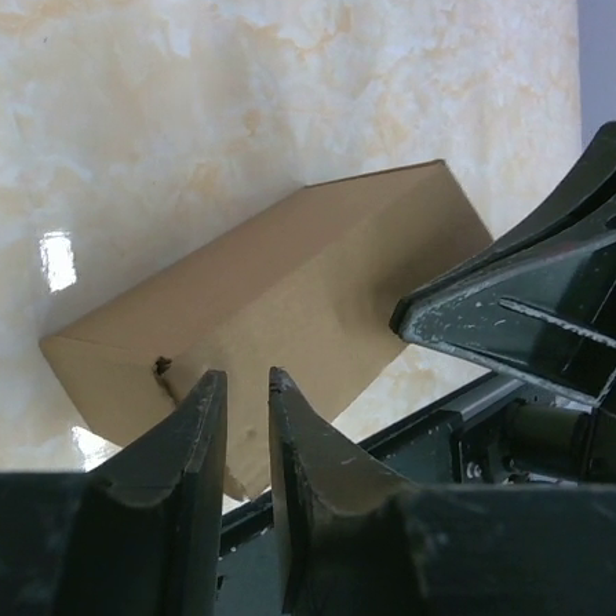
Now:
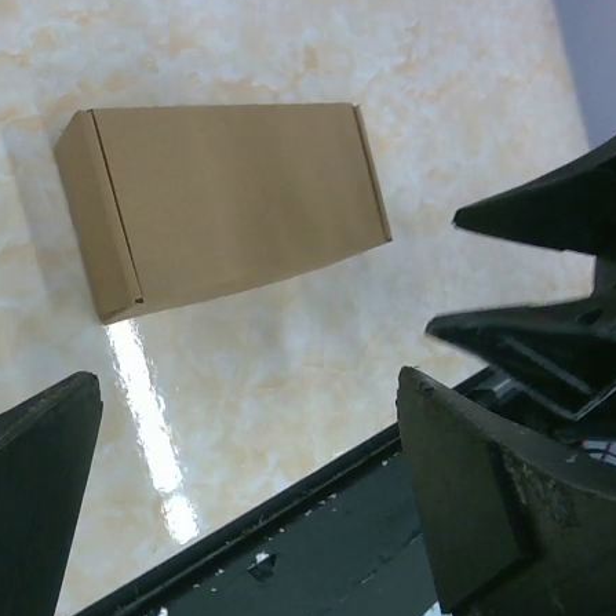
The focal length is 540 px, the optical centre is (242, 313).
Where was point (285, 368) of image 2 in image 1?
hidden
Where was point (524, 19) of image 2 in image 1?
[550, 29]
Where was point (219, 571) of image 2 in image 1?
hidden
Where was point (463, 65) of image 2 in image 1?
[489, 64]
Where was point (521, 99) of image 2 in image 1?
[534, 113]
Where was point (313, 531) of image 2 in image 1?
[267, 550]
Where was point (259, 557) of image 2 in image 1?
hidden
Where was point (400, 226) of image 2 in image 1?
hidden
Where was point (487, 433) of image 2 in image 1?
on the gripper
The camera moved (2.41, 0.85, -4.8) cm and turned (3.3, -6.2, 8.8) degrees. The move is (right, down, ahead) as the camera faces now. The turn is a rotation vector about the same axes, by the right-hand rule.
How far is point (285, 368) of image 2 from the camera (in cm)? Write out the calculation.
In image 1: hidden, so can't triangulate
Estimated depth ≈ 35.0 cm
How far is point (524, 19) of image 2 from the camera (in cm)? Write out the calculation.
In image 1: (550, 29)
Lens distortion: small
Corrected for the turn = (550, 29) rotated by (-3.3, 6.2, -8.8) degrees = (573, 1)
Parallax in x = 573 − 524 = 49 px
Pixels from centre = 573 − 242 = 331 px
Depth = (focal length × move right − pixels from centre × move ahead) / parallax = (540 × 2.41 − 331 × (-4.8)) / 49 = (1301.4 − (-1588.8)) / 49 = 2890.2 / 49 = 59.0 cm
